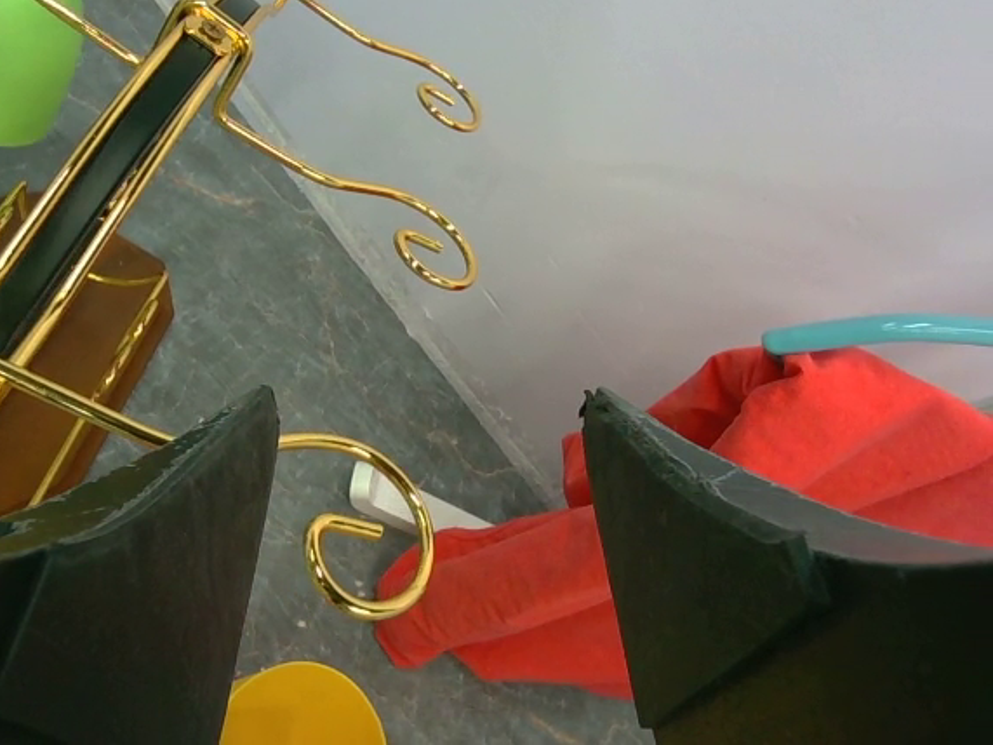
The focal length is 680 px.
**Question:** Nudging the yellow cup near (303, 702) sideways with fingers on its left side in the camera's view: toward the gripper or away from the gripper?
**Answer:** toward the gripper

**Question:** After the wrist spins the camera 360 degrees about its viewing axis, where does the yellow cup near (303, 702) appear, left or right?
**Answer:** left

